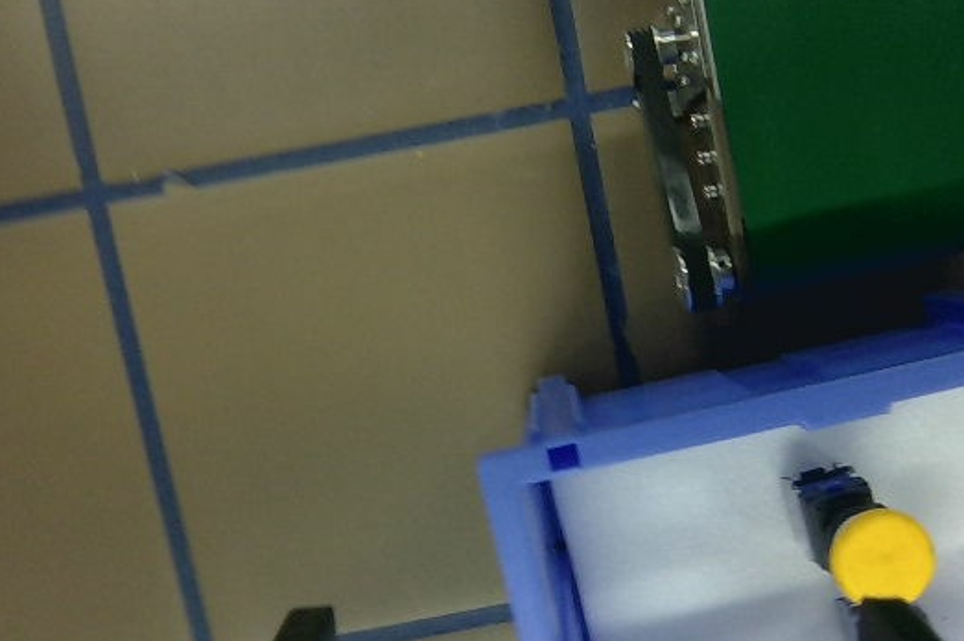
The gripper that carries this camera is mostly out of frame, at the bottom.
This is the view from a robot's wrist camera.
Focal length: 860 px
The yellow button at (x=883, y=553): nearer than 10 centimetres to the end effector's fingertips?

no

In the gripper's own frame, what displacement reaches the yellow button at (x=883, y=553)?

right 13.2 centimetres, down 6.0 centimetres, forward 18.3 centimetres

